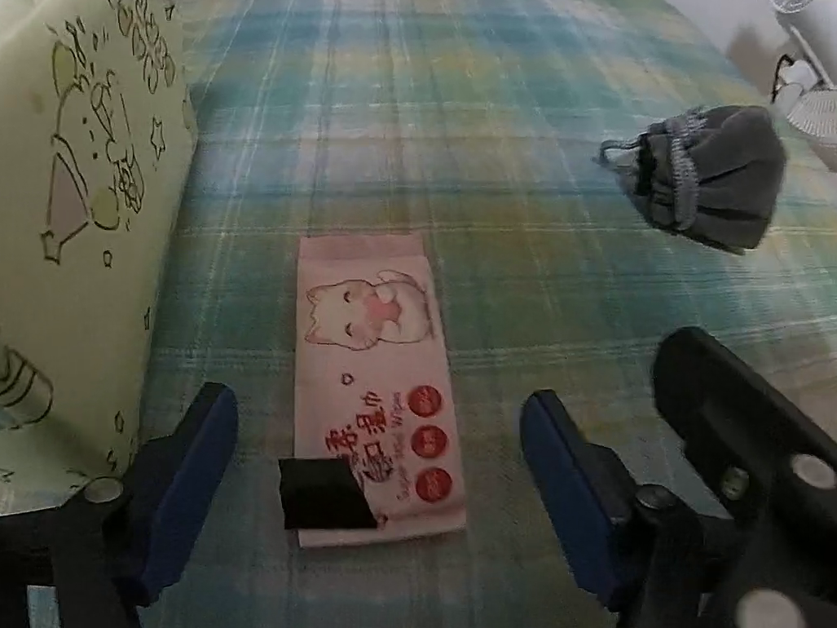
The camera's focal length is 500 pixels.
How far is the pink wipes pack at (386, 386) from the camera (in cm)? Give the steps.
Physical size ≈ 4.0 cm
Edge pixels: (294, 392), (450, 382)
Apparent size = √((450 − 294)² + (392 − 382)²) = 156 px
Depth = focal length × physical size ÷ apparent size = 500 × 4.0 ÷ 156 = 12.8 cm
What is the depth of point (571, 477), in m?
0.080
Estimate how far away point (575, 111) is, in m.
0.225
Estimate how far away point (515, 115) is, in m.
0.221
